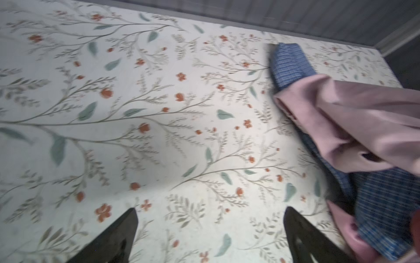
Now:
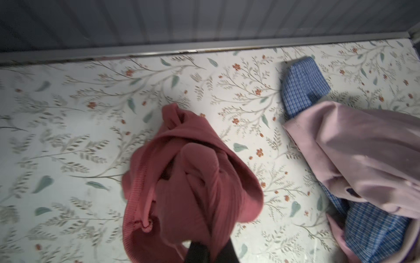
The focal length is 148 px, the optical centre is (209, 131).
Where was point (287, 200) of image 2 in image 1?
[280, 180]
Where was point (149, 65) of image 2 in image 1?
[123, 15]
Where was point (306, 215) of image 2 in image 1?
[303, 201]
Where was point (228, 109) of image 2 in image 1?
[212, 75]
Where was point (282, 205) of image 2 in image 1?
[275, 187]
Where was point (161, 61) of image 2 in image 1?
[138, 15]
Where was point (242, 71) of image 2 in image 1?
[229, 43]
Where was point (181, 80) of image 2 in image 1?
[160, 37]
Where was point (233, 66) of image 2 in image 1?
[220, 36]
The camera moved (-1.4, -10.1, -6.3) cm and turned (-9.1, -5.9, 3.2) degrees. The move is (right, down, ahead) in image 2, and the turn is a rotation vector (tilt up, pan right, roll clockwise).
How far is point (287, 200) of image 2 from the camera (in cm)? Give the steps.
In image 1: (280, 180)
Lens distortion: small, but non-square pixels can throw off triangulation
Depth ≈ 30.2 cm
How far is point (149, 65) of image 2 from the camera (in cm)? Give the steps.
In image 1: (123, 15)
Lens distortion: small, but non-square pixels can throw off triangulation
Depth ≈ 31.8 cm
